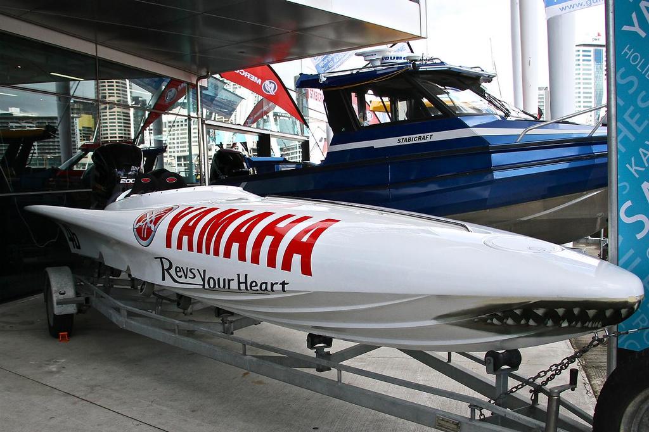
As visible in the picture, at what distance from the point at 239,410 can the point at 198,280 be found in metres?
0.78

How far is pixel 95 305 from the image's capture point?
404 centimetres

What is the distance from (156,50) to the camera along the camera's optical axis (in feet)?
25.4

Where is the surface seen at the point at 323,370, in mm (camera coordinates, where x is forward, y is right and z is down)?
(2736, -5, 782)

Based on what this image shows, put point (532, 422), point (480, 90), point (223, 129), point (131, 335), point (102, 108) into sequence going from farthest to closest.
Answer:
point (223, 129), point (102, 108), point (480, 90), point (131, 335), point (532, 422)

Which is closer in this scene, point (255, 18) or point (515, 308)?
point (515, 308)

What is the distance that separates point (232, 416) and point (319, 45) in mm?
5702

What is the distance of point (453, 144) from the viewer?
5.31m

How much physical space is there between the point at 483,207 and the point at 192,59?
5259mm

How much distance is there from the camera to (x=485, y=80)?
6.08 meters

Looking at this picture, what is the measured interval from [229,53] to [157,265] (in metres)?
5.34

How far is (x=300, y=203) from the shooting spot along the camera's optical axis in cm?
340

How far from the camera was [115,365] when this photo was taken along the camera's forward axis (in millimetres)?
3832

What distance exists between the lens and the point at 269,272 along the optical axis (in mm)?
2678

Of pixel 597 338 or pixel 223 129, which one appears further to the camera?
pixel 223 129

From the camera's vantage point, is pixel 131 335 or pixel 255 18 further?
pixel 255 18

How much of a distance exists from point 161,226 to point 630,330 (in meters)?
2.57

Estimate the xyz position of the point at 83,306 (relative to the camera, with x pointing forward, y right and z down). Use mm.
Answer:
(4234, -1879, 706)

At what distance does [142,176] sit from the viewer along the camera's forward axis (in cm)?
442

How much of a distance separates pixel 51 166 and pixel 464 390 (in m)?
5.46

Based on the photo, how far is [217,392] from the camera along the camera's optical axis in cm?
336

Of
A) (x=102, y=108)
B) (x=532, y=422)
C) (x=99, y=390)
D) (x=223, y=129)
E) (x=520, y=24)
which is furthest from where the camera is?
(x=520, y=24)

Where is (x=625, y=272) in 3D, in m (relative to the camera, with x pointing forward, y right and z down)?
(2.06, 1.14, 0.22)
